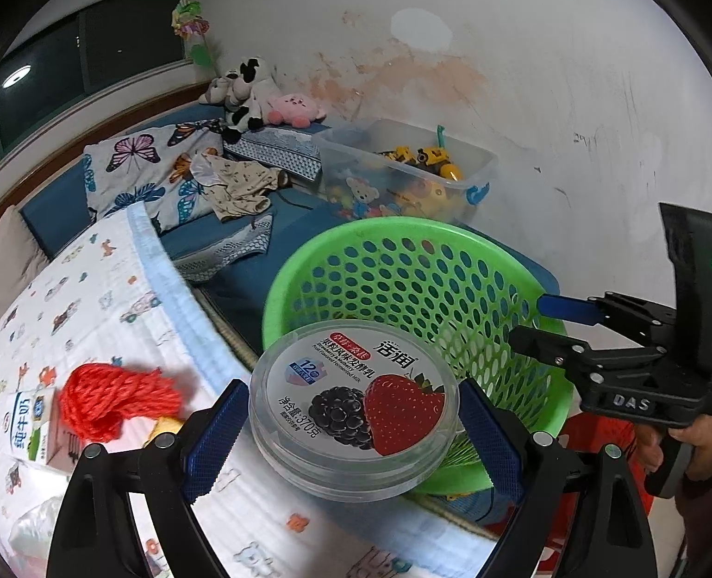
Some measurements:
[INFO] the spot at pixel (226, 253) z distance from camera: 28.2in
[INFO] the spot at pixel (215, 345) depth: 7.7in
[INFO] depth of the spot at pixel (510, 396): 9.9in
[INFO] distance from camera to the spot at pixel (350, 536): 4.5in
[INFO] 3D dist the spot at pixel (350, 536) to the spot at pixel (510, 396): 8.5in
[INFO] line length the spot at pixel (238, 147) to the spot at pixel (122, 433): 45.0in
[INFO] the spot at pixel (122, 433) depth: 5.4in
